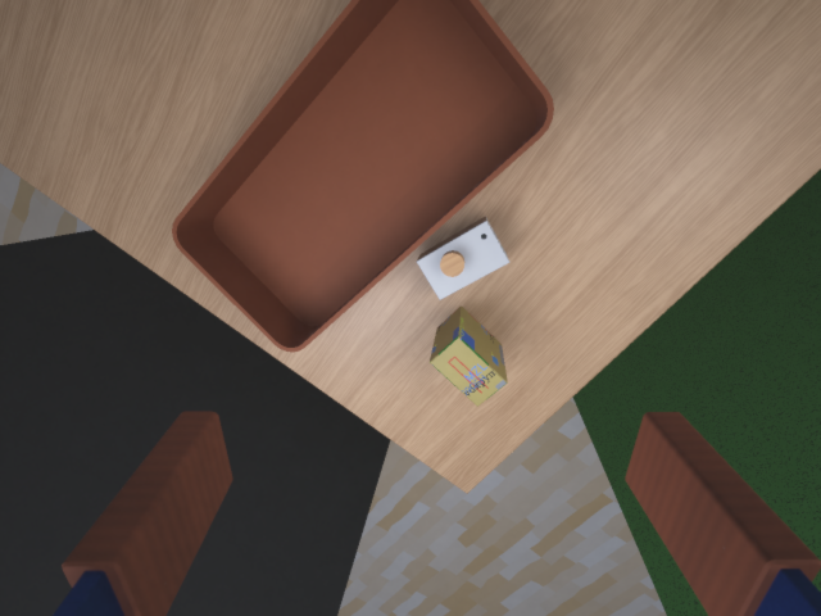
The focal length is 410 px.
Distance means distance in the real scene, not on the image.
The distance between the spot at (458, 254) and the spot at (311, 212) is 14.4 cm.
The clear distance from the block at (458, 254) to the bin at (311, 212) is 0.9 cm.
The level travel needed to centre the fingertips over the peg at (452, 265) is 0.7 cm.
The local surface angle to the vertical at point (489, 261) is 90 deg.
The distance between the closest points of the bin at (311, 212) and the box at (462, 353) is 7.1 cm.
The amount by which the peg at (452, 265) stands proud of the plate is 1.1 cm.
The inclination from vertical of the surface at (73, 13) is 90 deg.
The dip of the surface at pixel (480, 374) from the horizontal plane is 0 deg.
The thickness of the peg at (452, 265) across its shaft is 2.0 cm.
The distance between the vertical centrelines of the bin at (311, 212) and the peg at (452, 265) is 10.7 cm.
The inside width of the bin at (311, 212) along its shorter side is 14.2 cm.
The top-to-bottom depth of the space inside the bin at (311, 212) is 5.2 cm.
